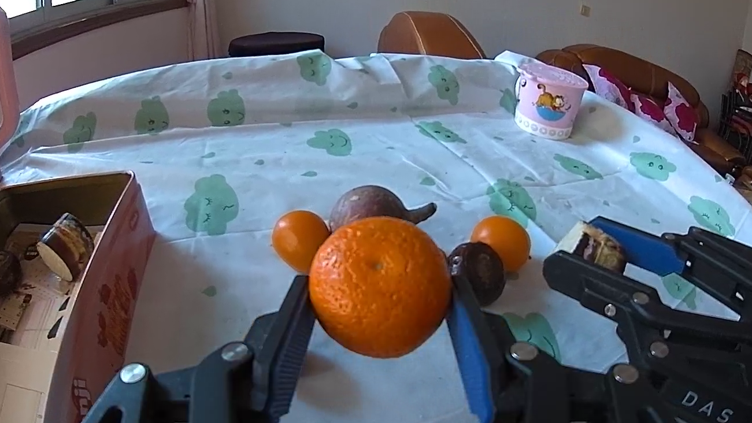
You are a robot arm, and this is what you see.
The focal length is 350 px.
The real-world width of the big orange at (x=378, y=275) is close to 4 cm.
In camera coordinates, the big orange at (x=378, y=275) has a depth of 10 cm.
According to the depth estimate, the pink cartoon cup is 40 cm from the camera.
